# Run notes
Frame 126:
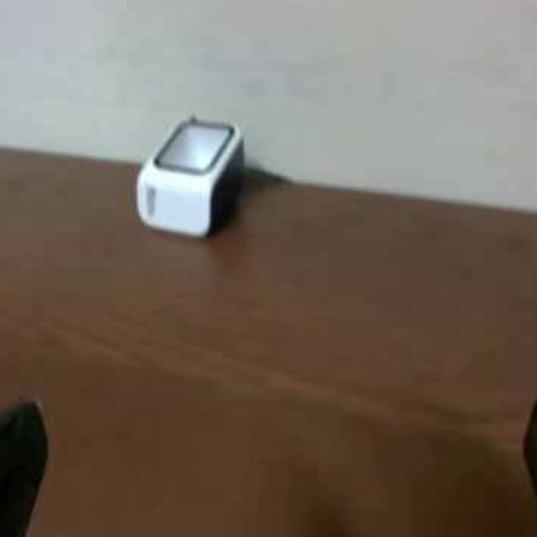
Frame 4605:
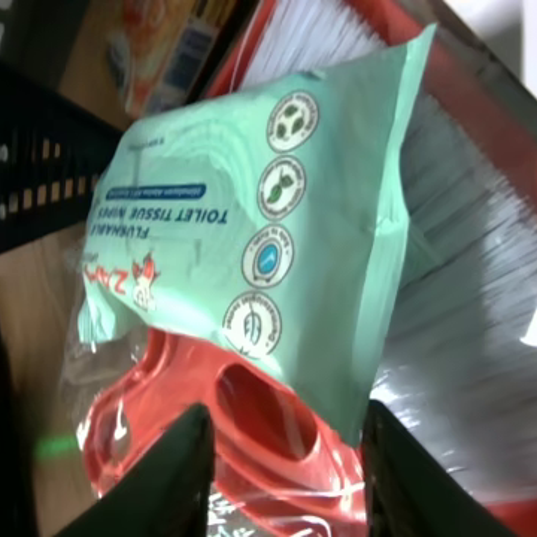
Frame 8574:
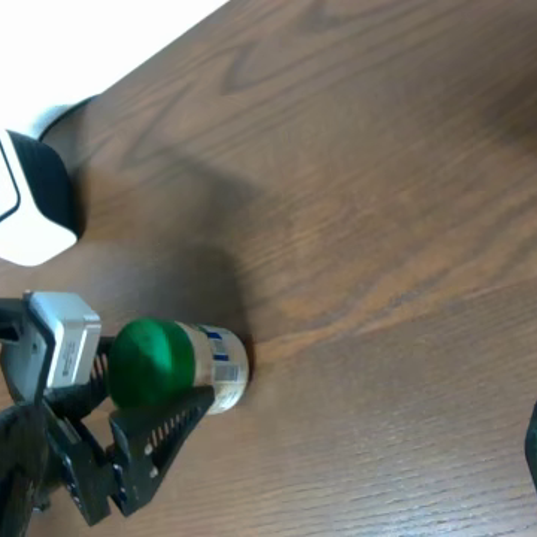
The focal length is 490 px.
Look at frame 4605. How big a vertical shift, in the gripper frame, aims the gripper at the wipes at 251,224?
3.0 centimeters up
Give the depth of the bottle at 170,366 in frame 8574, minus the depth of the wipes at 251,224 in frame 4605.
17.6 centimeters
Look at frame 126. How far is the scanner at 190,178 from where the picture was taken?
about 50.5 centimeters
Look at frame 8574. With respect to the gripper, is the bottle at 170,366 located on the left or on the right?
left
